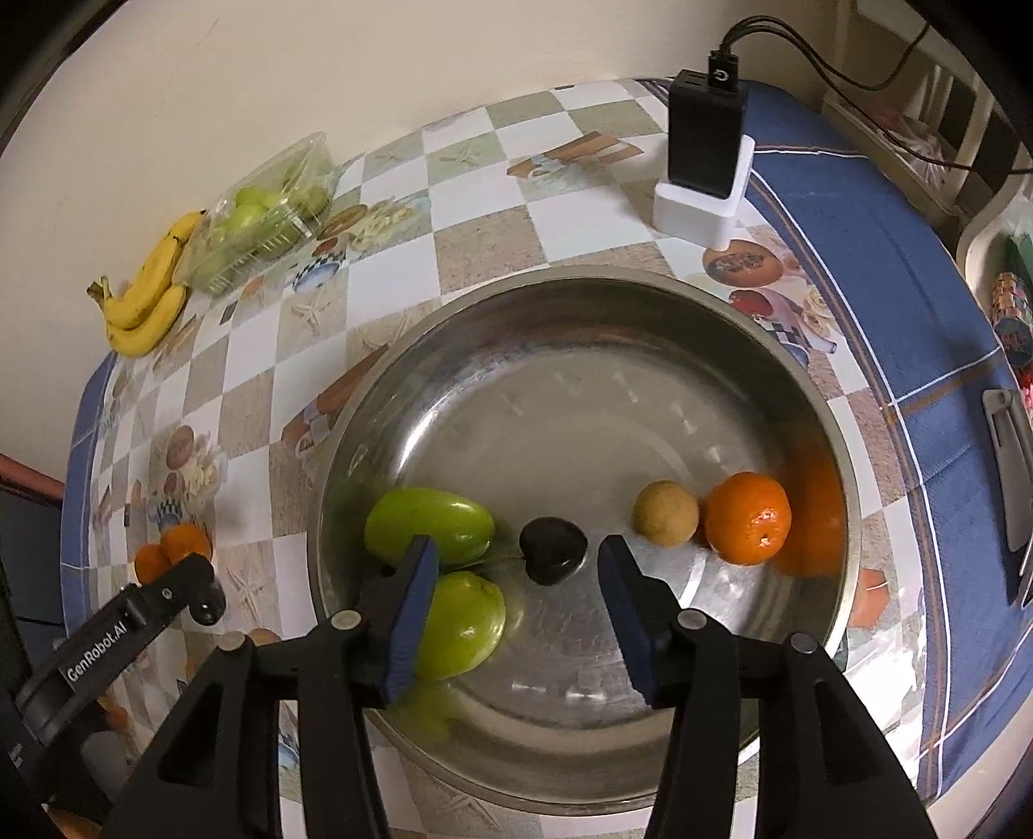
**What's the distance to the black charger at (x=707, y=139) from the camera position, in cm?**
about 13.3 centimeters

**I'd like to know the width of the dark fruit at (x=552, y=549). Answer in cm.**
about 2.6 centimeters

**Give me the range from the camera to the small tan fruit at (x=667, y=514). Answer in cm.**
about 13.8 centimeters

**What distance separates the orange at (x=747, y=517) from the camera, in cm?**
about 12.3 centimeters

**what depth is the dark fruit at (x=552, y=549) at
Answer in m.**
about 0.145 meters

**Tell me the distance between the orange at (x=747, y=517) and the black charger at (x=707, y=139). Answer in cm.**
about 17.5 centimeters

